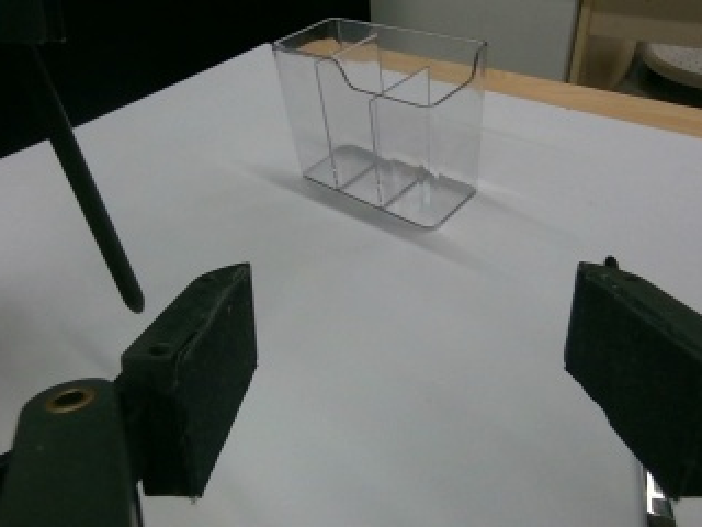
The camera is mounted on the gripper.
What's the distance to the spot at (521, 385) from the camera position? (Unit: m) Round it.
About 0.22 metres from the camera.

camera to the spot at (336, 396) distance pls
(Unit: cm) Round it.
The camera is 23 centimetres from the spot at (336, 396).

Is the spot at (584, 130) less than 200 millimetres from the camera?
no

